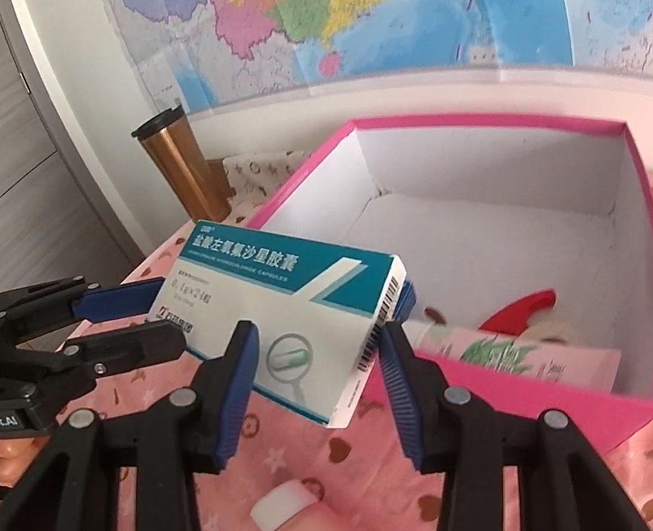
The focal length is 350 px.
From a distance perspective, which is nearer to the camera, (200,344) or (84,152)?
(200,344)

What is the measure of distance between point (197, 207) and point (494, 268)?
43.2cm

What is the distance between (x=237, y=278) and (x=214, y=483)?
189 millimetres

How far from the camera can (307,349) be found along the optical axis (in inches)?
4.80

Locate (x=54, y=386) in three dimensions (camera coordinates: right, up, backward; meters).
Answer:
(-0.097, -0.046, -0.091)

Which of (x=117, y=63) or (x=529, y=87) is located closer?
(x=529, y=87)

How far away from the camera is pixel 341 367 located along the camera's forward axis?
0.374ft

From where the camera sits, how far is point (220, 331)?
141 millimetres

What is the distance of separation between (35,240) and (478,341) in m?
1.52

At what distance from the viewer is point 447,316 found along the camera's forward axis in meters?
0.27

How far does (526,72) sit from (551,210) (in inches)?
5.51

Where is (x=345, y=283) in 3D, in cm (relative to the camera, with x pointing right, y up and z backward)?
(0.7, -0.7, -12.6)

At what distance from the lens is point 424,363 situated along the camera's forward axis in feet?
0.31

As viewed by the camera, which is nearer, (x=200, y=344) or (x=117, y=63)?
(x=200, y=344)

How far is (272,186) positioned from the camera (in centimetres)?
53.4

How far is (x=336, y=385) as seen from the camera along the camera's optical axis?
11.2 cm

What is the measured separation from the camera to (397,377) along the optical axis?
0.10 metres

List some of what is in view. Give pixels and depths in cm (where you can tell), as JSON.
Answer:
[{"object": "pink carton", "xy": [537, 408], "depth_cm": 12.7}, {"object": "pink storage box", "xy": [645, 250]}, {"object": "white cap", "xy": [284, 506], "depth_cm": 17.3}, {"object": "copper tumbler", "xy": [183, 170], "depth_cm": 47.0}]
